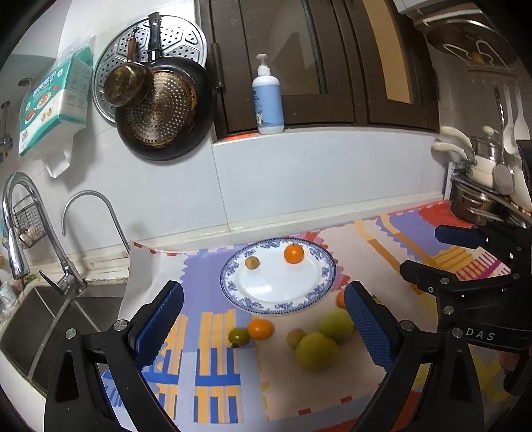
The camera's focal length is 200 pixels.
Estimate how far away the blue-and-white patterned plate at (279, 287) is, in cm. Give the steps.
Actual size ~ 21.3 cm
Opposite edges: (220, 276), (335, 276)
Apparent size = 335 - 220 = 115 px
Depth = focal length * actual size / apparent size = 200 * 21.3 / 115 = 37.0 cm
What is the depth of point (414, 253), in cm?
36.1
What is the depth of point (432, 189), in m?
0.50
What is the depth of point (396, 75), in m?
0.40
